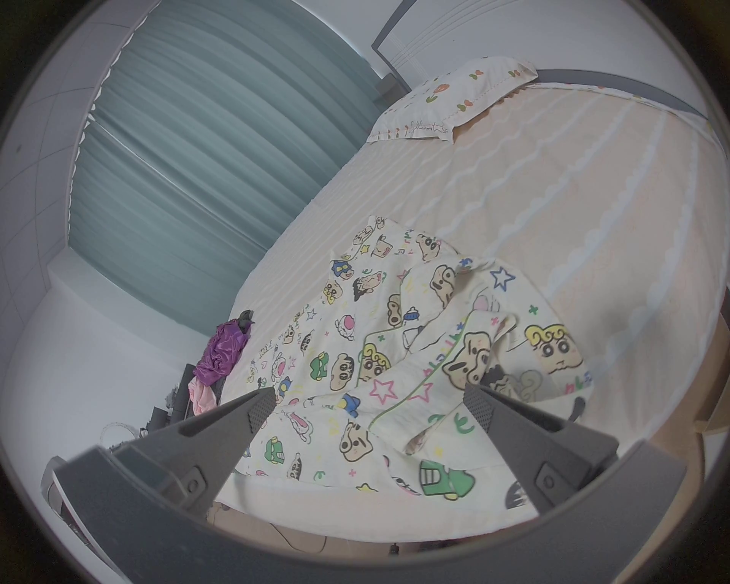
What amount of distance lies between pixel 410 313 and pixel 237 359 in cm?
71.1

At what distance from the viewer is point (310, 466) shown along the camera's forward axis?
18.6 cm

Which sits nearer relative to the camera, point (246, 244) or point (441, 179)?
point (441, 179)

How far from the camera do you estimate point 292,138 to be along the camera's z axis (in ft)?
3.755

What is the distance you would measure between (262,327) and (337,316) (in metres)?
0.390

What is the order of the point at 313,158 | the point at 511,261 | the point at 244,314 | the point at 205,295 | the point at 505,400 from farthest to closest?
the point at 205,295 > the point at 313,158 > the point at 244,314 > the point at 511,261 > the point at 505,400

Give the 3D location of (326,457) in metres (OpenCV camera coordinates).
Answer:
(-0.044, 0.189, 0.182)

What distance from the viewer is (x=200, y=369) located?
614 mm

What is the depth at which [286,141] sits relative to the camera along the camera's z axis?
3.764 ft

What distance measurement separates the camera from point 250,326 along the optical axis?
2.339 ft

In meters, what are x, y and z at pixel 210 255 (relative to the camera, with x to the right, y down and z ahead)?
(-1.436, -0.340, 1.523)

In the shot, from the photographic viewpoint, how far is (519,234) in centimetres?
17.4

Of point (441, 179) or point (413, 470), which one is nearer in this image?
point (413, 470)

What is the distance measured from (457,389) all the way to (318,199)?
1.124 m

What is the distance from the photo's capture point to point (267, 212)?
4.727 feet

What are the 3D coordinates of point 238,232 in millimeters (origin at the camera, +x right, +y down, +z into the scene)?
(-1085, -516, 1473)

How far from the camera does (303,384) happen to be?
29.4 centimetres

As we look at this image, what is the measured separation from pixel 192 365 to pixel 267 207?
2.041m

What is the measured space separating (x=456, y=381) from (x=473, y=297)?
0.088 metres

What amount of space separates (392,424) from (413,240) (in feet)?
0.765

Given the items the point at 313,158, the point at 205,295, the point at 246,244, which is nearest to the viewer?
the point at 313,158

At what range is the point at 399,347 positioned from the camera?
0.218 meters

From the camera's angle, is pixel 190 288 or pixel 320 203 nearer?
pixel 320 203
